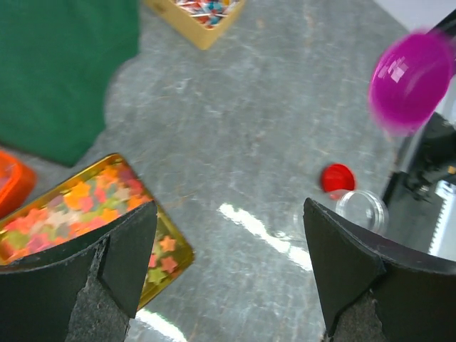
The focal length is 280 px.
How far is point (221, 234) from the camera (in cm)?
41.4
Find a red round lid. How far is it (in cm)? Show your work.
Location: (338, 177)
Opposite edges: (336, 163), (338, 189)
Span in the image = sqrt((338 - 336)^2 + (189 - 163)^2) = 26 px
Physical span: about 4.5 cm
Distance from the camera = focal length * physical span / span in the image = 280 * 4.5 / 26 = 48.5 cm
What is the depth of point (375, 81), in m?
0.220
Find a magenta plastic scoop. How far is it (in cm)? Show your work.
Location: (414, 71)
Opposite edges: (378, 64), (443, 96)
Span in the image = sqrt((443 - 378)^2 + (96 - 64)^2) = 72 px
Physical span: about 5.8 cm
Distance from the camera = focal length * physical span / span in the image = 280 * 5.8 / 72 = 22.6 cm
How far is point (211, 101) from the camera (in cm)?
45.6
